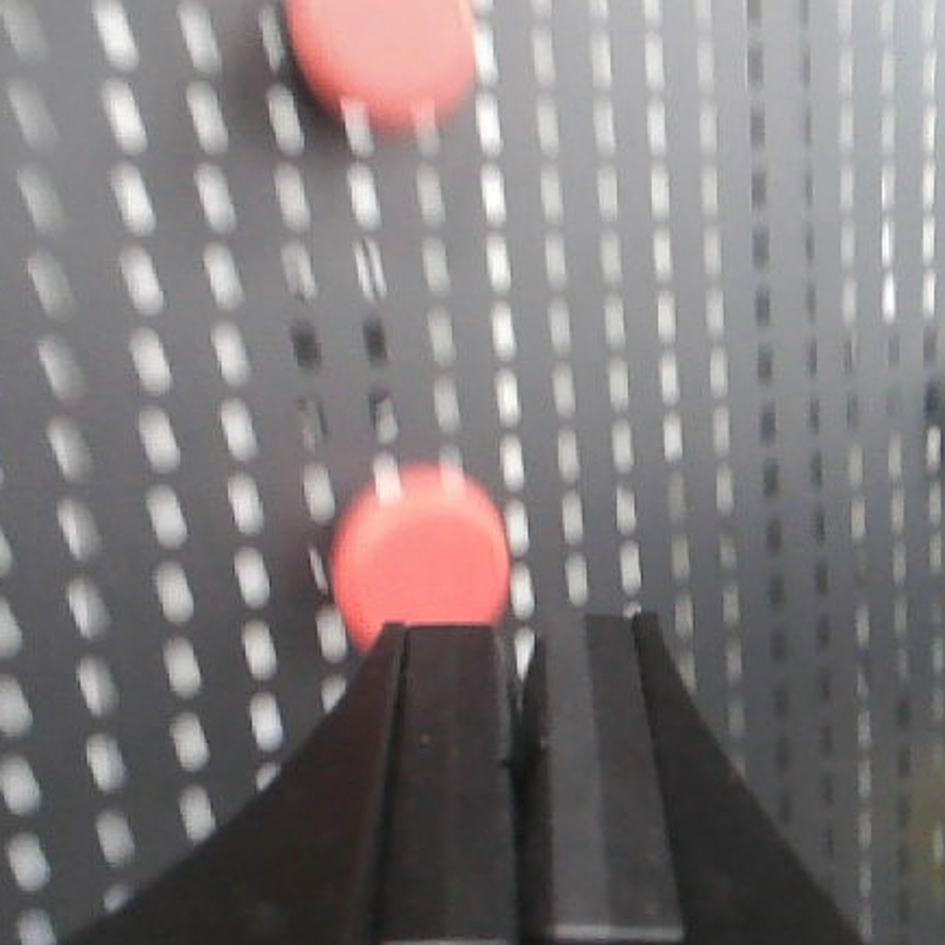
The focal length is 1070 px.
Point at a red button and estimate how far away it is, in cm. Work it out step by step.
Position in the image: (379, 14)
Edges: (292, 36), (472, 36)
Size in pixels = 472 - 292 = 180 px
Physical size: about 3.6 cm
Distance = focal length * physical size / size in pixels = 1070 * 3.6 / 180 = 21.4 cm
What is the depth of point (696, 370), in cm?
28.2
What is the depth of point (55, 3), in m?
0.201
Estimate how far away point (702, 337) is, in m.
0.282
